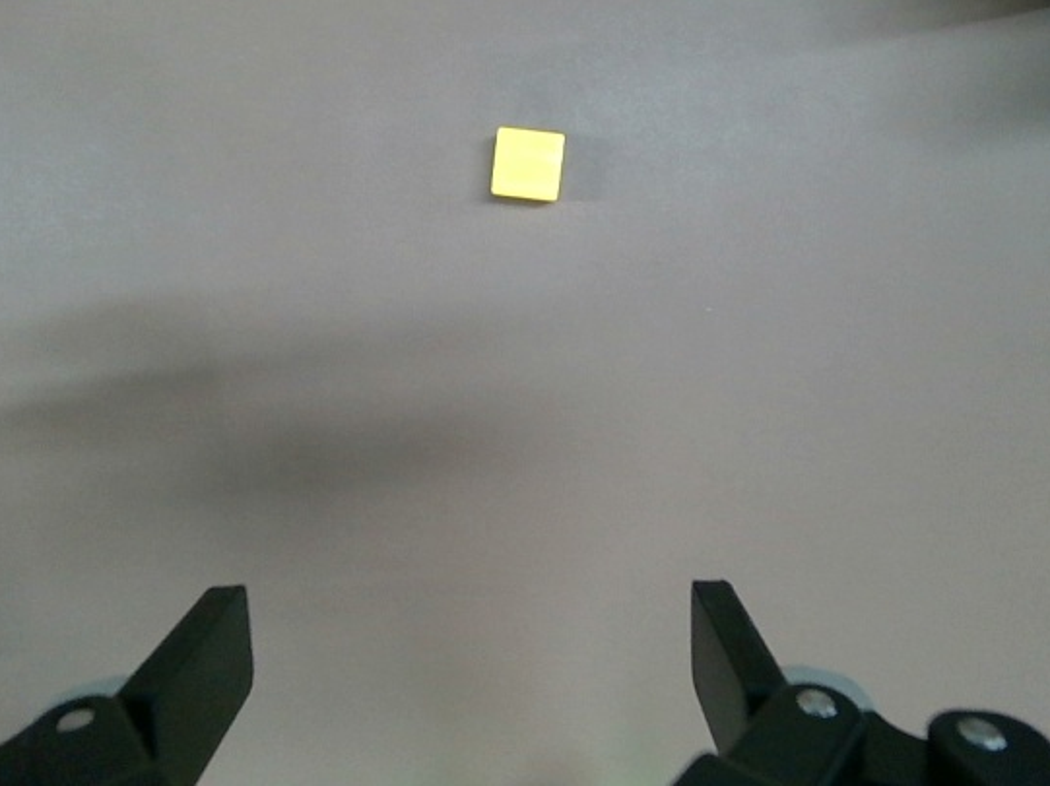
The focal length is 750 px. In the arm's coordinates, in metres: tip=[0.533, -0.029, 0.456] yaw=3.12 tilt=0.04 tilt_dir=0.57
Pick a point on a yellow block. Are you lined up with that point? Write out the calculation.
Yellow block: pixel (528, 163)
Where the gripper would land: (519, 319)
Error right in the picture ≈ 0.008 m
Error up in the picture ≈ 0.123 m
Picture right, in the arm's axes = (cos(yaw), sin(yaw)) = (cos(3.12), sin(3.12)) = (-1.000, 0.022)
Picture up, in the arm's axes = (-sin(yaw), cos(yaw)) = (-0.022, -1.000)
Move = error right × picture right + error up × picture up = 0.008 × (-1.000, 0.022) + 0.123 × (-0.022, -1.000) = (-0.011, -0.123) m
Target = tip + move = (0.533, -0.029) + (-0.011, -0.123) = (0.522, -0.152) m
Length of the move = √((-0.011)² + (-0.123)²) = 0.123 m
Lined up (within 0.02 m)? 0.123 ≥ 0.02, so no
